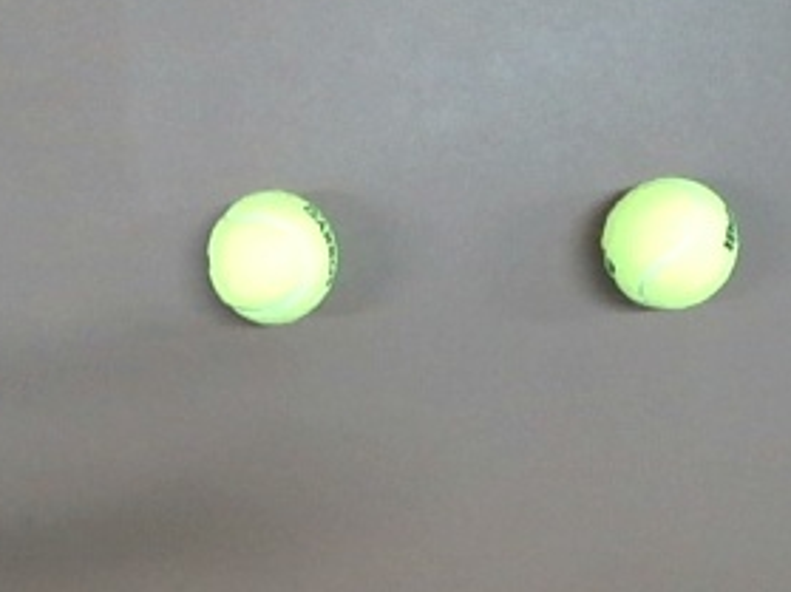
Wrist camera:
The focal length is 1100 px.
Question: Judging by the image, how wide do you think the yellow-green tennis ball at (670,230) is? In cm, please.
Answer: In reality, the yellow-green tennis ball at (670,230) is 6.5 centimeters wide.

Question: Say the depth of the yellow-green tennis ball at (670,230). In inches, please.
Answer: The distance between the lens and the yellow-green tennis ball at (670,230) is 21.5 inches.

